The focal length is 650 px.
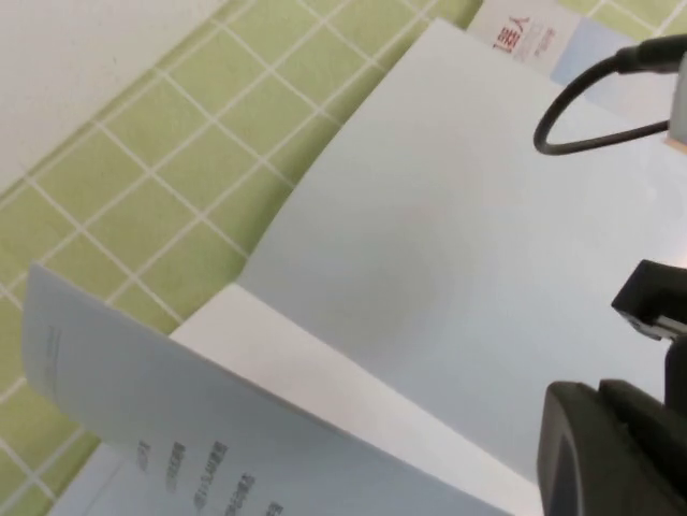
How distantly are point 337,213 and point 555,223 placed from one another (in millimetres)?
127

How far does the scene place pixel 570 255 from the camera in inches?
14.55

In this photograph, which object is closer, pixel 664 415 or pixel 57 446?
pixel 664 415

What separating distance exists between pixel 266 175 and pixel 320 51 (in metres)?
0.11

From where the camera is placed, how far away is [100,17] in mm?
355

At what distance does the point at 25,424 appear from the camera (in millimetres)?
314

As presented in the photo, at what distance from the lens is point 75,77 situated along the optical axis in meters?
0.37

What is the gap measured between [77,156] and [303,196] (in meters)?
0.14

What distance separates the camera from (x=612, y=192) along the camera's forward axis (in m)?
0.39

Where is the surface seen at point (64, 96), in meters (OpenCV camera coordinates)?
(-0.155, -0.095, 0.369)

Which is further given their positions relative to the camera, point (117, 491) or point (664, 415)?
point (117, 491)

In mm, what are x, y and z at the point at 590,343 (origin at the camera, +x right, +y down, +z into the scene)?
(133, 42, 347)

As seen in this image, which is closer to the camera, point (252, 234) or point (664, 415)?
point (664, 415)

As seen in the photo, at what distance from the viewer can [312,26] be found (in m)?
0.45

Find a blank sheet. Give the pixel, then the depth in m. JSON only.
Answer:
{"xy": [429, 215], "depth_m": 0.376}

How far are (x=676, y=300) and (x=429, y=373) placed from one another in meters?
0.15

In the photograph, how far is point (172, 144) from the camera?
1.294 ft

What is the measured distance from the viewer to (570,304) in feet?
1.17
